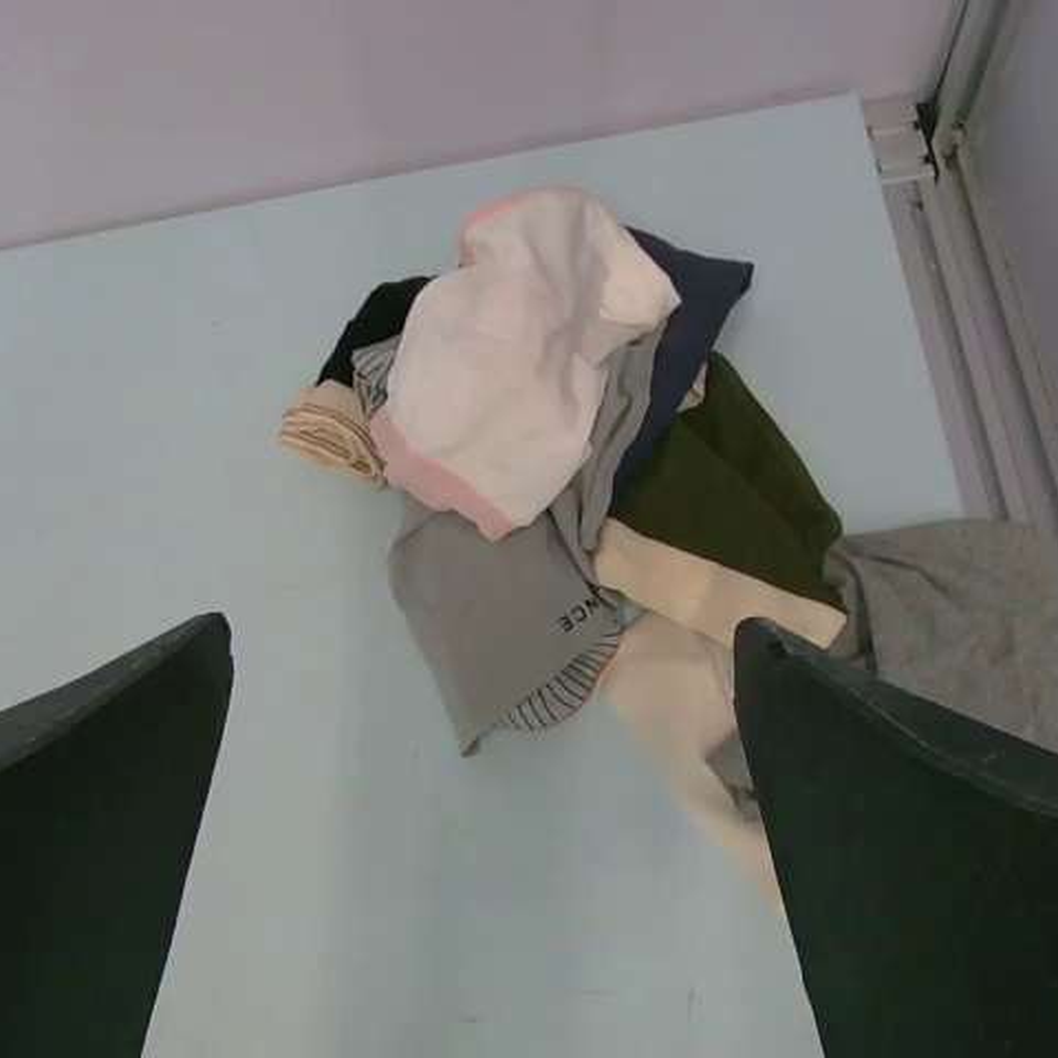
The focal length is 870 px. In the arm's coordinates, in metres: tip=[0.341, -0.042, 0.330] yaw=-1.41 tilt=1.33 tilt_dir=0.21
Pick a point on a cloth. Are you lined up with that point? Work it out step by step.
Cloth: at (483, 428)
Spot straight below the gripper: (621, 830)
Gap right in the image ≈ -0.046 m
Gap up in the image ≈ 0.176 m
Image right, in the arm's axes = (cos(yaw), sin(yaw)) = (cos(-1.41), sin(-1.41)) = (0.160, -0.987)
Image up, in the arm's axes = (-sin(yaw), cos(yaw)) = (0.987, 0.160)
Move = gap right · image right + gap up · image up = -0.046 · (0.160, -0.987) + 0.176 · (0.987, 0.160) = (0.166, 0.074) m
New position = tip + move = (0.341, -0.042) + (0.166, 0.074) = (0.507, 0.032) m
Distance to move = √(0.166² + 0.074²) = 0.182 m
Lined up (within 0.02 m)? 0.182 ≥ 0.02, so no
